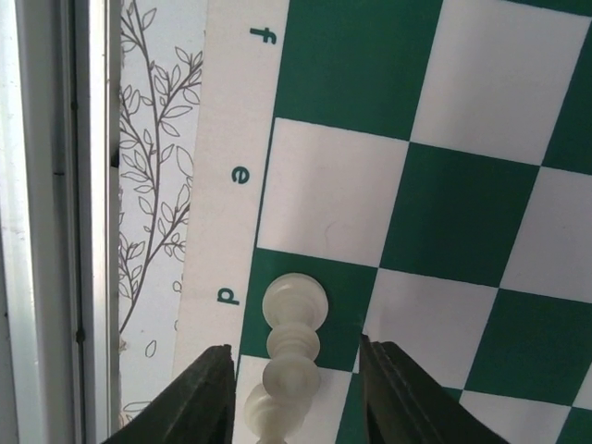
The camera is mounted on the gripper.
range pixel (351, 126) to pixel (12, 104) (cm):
9.1
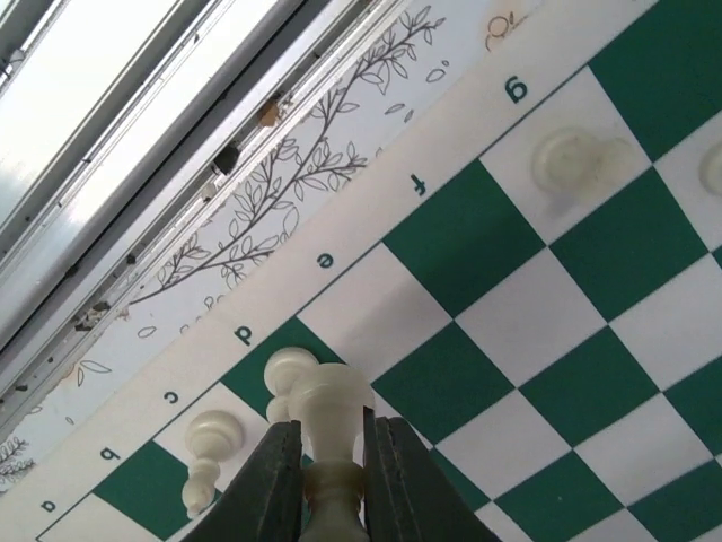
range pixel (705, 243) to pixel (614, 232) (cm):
3.0
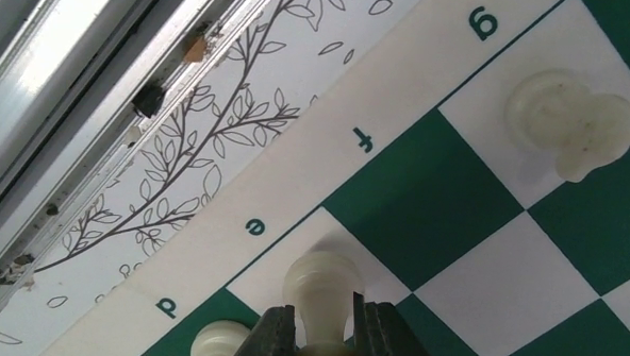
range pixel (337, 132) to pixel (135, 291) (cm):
7.4
